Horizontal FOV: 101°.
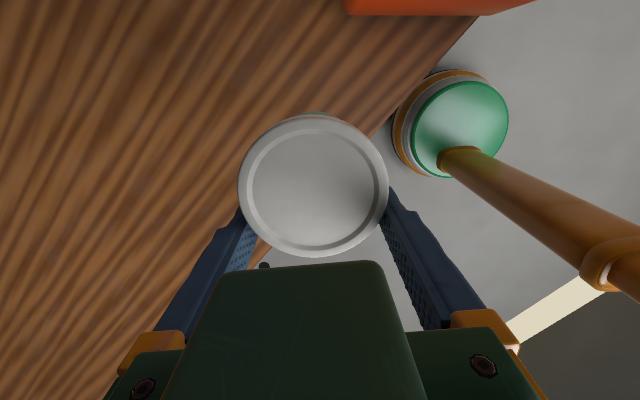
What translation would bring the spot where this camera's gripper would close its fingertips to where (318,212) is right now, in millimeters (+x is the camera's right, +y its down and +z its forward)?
(1, 5, -37)

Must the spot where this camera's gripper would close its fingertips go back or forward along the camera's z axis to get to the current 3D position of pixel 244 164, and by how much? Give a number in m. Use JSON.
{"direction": "back", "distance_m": 0.049}

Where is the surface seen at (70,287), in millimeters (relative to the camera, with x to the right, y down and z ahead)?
(-455, 159, 486)

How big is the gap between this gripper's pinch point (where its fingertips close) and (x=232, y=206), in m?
0.29

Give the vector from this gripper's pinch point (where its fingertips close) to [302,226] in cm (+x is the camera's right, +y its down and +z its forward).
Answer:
(-0.7, 1.2, -3.3)

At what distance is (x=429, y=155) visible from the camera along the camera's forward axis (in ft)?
3.29

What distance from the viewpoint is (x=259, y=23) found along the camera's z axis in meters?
0.32

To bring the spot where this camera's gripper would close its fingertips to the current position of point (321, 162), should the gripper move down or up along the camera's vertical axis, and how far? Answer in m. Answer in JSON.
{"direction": "up", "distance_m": 0.018}

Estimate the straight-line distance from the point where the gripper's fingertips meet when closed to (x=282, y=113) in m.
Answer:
0.23

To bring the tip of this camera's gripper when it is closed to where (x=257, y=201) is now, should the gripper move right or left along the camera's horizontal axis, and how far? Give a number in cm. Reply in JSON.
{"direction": "left", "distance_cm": 2.9}

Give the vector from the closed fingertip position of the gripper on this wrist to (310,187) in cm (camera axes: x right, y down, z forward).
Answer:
(-0.3, -0.7, -4.2)

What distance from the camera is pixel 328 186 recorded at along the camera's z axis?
4.97 inches

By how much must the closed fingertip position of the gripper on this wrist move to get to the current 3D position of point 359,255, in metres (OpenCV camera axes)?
(0.215, 0.299, 1.273)

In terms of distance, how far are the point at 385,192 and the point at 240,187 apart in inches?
2.68

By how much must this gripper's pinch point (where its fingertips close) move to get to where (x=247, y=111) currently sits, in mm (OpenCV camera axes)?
(-97, -121, 193)

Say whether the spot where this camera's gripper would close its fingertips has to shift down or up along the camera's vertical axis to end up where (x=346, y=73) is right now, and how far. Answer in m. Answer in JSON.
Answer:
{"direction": "up", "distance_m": 0.165}

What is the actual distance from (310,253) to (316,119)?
0.223 ft

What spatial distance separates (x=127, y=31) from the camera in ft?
1.05

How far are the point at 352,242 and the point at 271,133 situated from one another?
0.220 feet

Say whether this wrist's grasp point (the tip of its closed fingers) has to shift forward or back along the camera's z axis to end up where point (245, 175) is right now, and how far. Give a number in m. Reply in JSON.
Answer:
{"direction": "back", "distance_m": 0.047}
